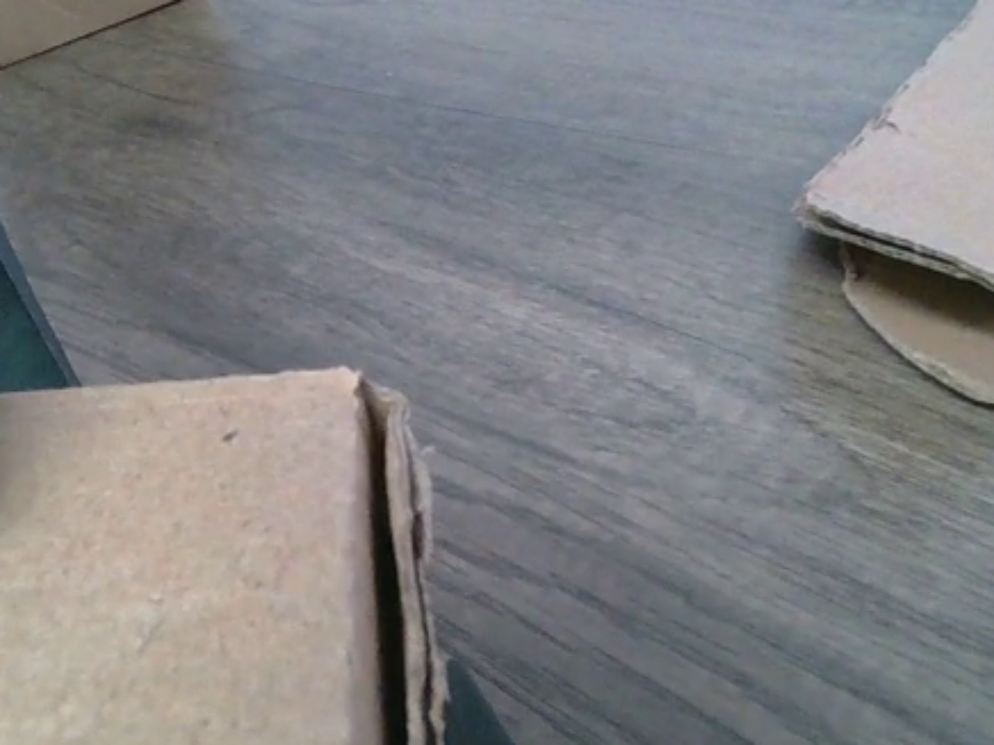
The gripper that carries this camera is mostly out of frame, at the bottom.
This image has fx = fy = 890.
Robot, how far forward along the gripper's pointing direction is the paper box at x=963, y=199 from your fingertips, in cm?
14.1
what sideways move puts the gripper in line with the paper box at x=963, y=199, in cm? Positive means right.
+13.9
